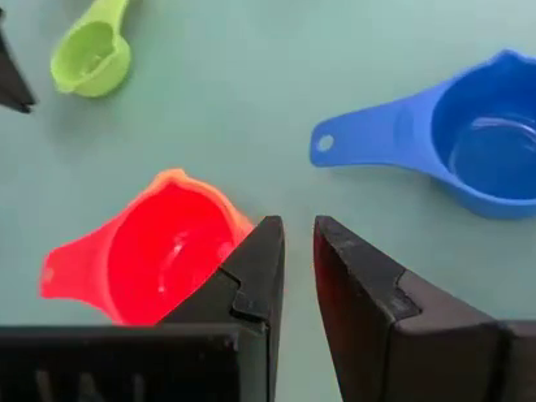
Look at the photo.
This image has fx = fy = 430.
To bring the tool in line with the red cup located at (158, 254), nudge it left.
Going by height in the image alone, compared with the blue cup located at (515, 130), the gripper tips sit lower.
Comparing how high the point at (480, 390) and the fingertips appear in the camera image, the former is lower.
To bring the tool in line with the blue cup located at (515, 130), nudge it right.
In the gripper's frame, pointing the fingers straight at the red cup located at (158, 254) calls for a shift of 0.069 m left and 0.069 m down.
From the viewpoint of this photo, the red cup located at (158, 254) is 0.231 m away.
